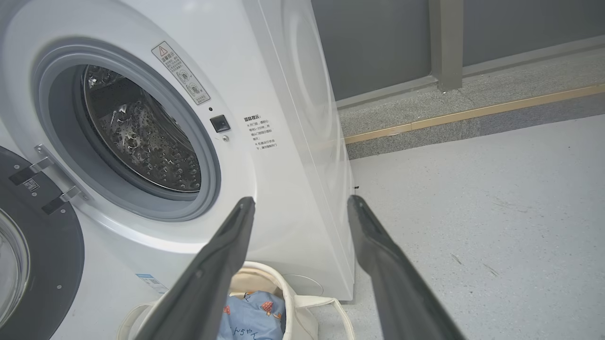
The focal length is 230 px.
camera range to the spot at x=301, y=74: 38.2 centimeters
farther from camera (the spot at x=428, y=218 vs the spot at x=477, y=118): the spot at x=477, y=118
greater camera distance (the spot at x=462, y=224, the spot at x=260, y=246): the spot at x=462, y=224
